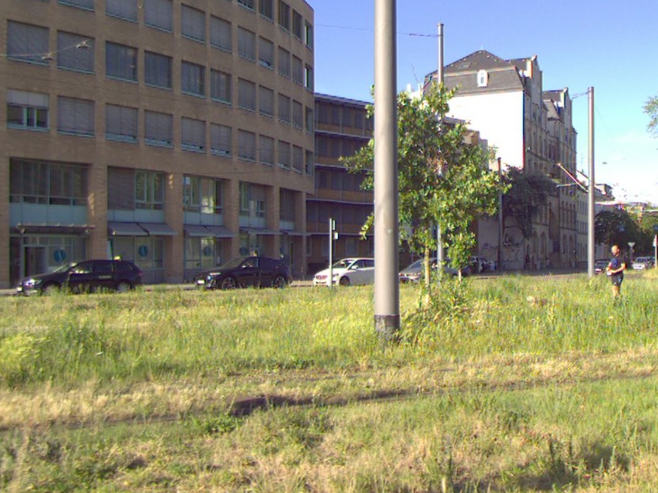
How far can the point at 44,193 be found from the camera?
44.1 metres

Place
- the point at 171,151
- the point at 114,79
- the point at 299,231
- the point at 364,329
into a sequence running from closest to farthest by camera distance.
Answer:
the point at 364,329 < the point at 114,79 < the point at 171,151 < the point at 299,231

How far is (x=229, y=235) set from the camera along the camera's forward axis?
54011 mm

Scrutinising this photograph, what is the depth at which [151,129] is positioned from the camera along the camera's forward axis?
159ft

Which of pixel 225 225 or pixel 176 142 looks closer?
pixel 176 142

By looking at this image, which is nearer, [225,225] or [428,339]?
[428,339]

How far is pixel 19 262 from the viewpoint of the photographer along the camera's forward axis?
43.2 metres

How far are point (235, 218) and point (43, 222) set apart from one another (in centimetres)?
1430

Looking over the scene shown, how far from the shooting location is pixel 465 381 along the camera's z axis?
804cm

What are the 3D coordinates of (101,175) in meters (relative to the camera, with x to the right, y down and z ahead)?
(-13.16, -3.96, 45.71)

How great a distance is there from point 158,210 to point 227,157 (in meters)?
6.72

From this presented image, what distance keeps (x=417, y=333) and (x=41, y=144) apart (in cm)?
3709

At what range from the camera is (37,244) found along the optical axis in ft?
147

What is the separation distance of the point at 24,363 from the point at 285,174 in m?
52.4

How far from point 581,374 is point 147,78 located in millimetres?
43899

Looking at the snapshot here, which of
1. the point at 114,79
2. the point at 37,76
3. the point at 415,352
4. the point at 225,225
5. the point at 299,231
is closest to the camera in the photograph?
the point at 415,352

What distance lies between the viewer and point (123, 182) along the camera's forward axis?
47516mm

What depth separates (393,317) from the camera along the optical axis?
433 inches

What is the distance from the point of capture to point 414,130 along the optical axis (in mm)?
15214

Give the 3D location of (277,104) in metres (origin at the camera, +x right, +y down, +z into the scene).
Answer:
(-3.92, -10.67, 60.47)

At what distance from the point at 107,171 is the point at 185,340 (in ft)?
125

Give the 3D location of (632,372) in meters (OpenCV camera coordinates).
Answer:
(3.44, 1.37, 8.48)

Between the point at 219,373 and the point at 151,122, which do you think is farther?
the point at 151,122
